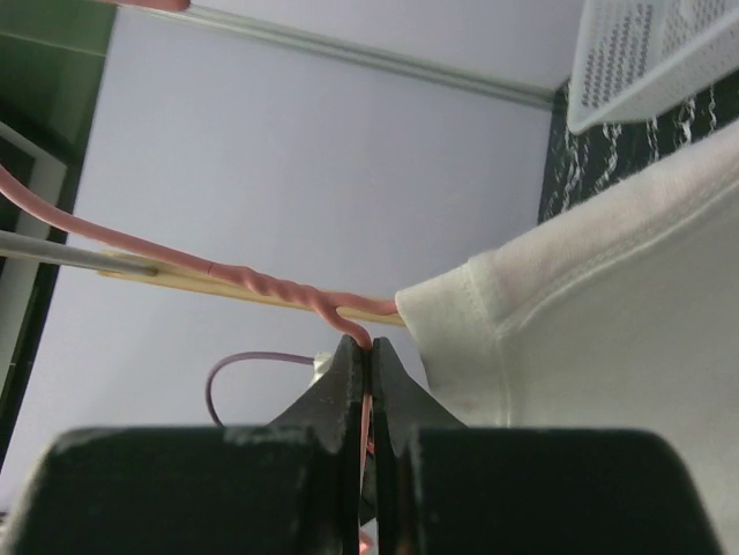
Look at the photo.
Operator: Which is farther away in this picture, the spot at pixel column 106, row 75 or the spot at pixel column 409, row 409? Answer in a sentence.
Robot: From the camera's viewpoint, the farther of the spot at pixel column 106, row 75 and the spot at pixel column 409, row 409 is the spot at pixel column 106, row 75.
Operator: depth from camera for the spot at pixel column 209, row 243
Answer in a sentence.
Robot: The spot at pixel column 209, row 243 sits 91.0cm from the camera.
Operator: What distance separates the spot at pixel column 408, row 392 from the camera? Answer in a sentence.
Robot: The spot at pixel column 408, row 392 has a depth from the camera of 9.4cm.
Operator: please estimate depth for the spot at pixel column 246, row 105
Answer in a sentence.
Robot: Relative to the camera, the spot at pixel column 246, row 105 sits at a depth of 94.0cm.
Operator: What distance separates the spot at pixel column 79, row 319 from the camera? Answer in a sentence.
Robot: As far as I can tell, the spot at pixel column 79, row 319 is 87.2cm from the camera.
